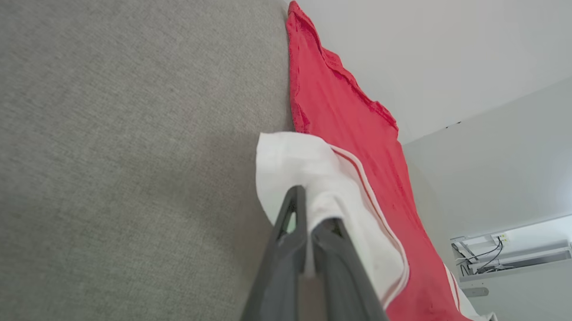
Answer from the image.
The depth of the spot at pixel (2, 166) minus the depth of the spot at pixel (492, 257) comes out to -53.6 inches.
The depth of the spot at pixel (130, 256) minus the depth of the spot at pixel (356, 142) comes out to -7.7 inches.
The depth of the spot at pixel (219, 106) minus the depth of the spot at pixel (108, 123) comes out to 2.3 inches.
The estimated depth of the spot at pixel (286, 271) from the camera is 2.8 inches.
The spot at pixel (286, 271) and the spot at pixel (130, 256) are 5.1 inches apart.
